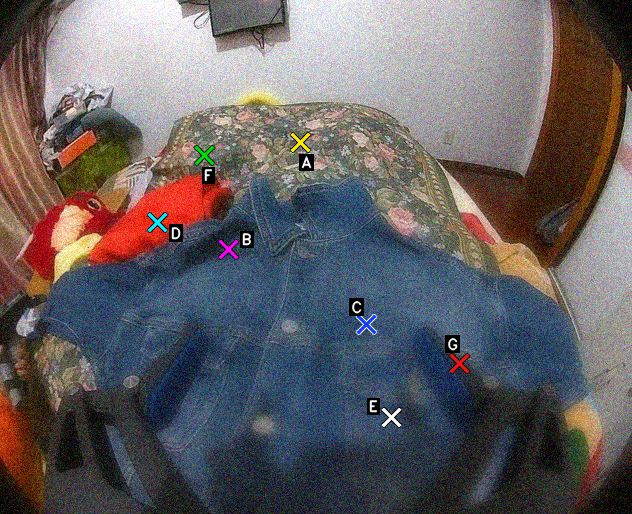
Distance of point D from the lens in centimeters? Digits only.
34.0
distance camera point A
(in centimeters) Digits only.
52.2
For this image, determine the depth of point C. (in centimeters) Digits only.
22.3
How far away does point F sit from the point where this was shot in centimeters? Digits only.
50.9
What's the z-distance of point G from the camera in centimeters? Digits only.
7.4
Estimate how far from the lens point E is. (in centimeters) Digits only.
14.8
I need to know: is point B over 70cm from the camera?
No.
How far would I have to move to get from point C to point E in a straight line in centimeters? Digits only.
9.5
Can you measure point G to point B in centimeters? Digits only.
28.1
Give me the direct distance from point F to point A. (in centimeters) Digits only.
23.3
